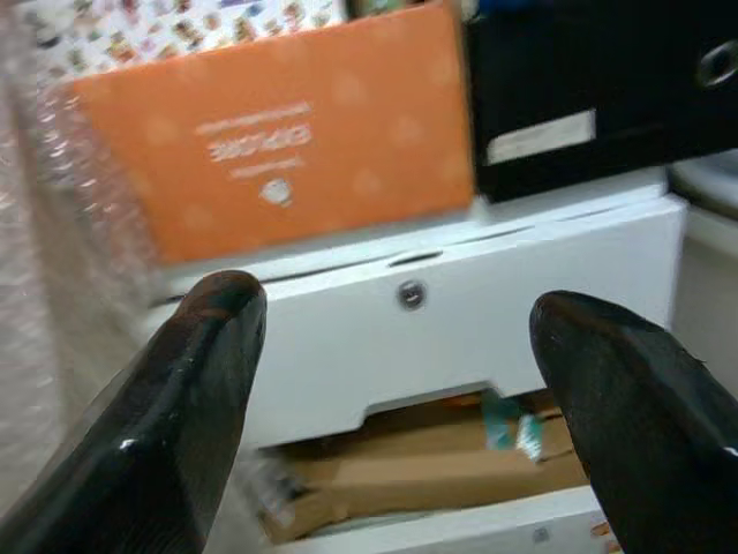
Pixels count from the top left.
Which has the larger depth value, the spot at pixel (618, 324) or the spot at pixel (287, 185)?
The spot at pixel (287, 185)
What depth would a depth sensor at the camera report for the spot at pixel (324, 75)?
About 294 mm
Say whether the spot at pixel (385, 323) sits closer to the lens than the spot at pixel (348, 488) does. Return a boolean.
True
